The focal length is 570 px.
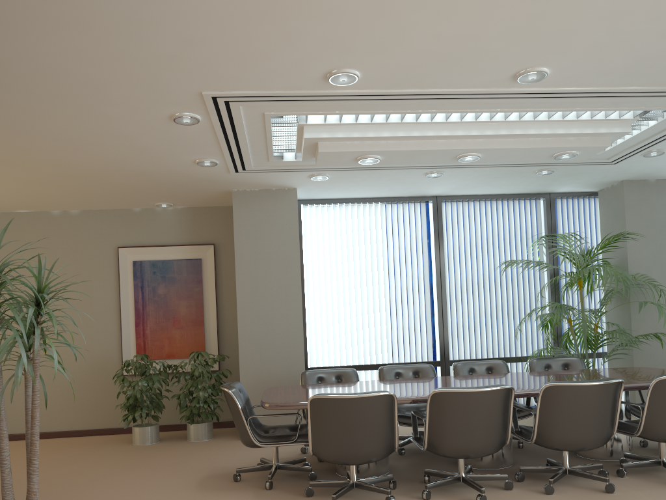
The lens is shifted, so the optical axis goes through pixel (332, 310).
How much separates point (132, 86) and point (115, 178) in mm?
2504

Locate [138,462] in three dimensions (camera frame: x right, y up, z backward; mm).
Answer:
(-2035, -1581, -5992)

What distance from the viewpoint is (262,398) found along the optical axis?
4.88m

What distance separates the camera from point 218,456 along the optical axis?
609 centimetres

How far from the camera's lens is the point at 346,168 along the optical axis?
6.24 m

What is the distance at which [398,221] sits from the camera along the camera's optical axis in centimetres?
792

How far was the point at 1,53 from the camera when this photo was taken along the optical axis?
3.39 metres

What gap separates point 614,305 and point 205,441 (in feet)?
18.6

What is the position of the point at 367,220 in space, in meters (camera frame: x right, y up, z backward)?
(0.48, 1.25, -7.92)

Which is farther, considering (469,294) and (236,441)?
(469,294)

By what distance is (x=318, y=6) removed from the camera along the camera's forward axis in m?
3.05

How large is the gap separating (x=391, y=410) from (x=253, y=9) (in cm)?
272

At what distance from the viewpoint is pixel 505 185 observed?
7.46 meters

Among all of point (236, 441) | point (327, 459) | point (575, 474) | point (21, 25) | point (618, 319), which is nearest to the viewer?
point (21, 25)

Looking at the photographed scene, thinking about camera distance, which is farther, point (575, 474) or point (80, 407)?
point (80, 407)

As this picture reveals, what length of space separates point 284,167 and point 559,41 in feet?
10.4

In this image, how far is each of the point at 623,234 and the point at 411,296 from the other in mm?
2713

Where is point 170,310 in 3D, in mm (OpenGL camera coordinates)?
(-2199, 12, -7773)

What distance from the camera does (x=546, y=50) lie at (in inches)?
145

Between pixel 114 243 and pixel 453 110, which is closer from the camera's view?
pixel 453 110

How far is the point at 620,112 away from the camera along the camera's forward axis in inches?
198

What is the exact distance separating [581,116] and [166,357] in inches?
225

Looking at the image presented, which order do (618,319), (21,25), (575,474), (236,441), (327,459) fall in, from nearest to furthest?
(21,25) → (327,459) → (575,474) → (236,441) → (618,319)
